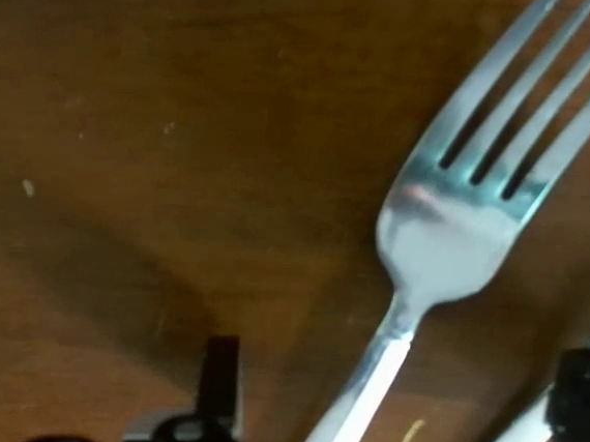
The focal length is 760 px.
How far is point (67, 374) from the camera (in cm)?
17.2
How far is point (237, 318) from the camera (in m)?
0.167
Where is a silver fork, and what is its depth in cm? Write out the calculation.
Location: (458, 210)
Opposite edges: (392, 186), (500, 263)
Size in the image = √((500 − 392)² + (263 − 186)²) = 133 px
Real size ≈ 2.8 cm
Distance = focal length × real size ÷ size in the image = 760 × 2.8 ÷ 133 = 16.0 cm
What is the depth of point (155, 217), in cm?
16.1
